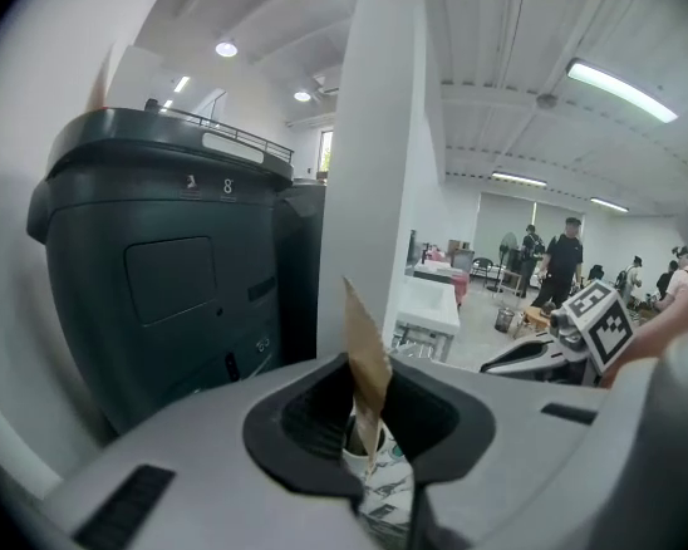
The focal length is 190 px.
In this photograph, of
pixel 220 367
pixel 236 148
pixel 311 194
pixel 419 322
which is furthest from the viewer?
pixel 419 322

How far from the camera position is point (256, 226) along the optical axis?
0.44 m

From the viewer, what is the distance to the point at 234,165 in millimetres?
294

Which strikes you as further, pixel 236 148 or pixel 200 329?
pixel 200 329

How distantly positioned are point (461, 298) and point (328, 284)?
2766 millimetres

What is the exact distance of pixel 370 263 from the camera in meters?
0.54

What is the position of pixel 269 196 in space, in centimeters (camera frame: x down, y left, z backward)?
(-20.5, 20.1, -46.6)

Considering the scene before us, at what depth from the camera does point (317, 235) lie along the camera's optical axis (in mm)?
787

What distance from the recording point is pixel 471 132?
2.36 m

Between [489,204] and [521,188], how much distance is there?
114.0 centimetres

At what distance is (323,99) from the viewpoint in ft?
14.76

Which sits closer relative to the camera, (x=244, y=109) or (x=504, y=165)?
(x=504, y=165)

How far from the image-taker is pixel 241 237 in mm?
400

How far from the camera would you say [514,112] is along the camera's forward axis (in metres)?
1.41

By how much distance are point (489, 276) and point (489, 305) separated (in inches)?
78.65

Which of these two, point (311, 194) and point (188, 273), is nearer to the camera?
point (188, 273)

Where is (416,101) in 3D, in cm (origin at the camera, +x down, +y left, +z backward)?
(-50.2, -19.7, -39.6)

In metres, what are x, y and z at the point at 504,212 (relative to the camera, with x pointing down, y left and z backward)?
(-1.802, -4.673, -4.257)

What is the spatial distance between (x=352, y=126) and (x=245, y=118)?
6437 millimetres

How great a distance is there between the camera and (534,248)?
9.317 ft

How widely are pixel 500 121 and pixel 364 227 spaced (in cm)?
332.4

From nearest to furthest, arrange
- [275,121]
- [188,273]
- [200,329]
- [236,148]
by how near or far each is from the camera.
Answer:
[236,148]
[188,273]
[200,329]
[275,121]

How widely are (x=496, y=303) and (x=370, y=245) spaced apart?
4114mm
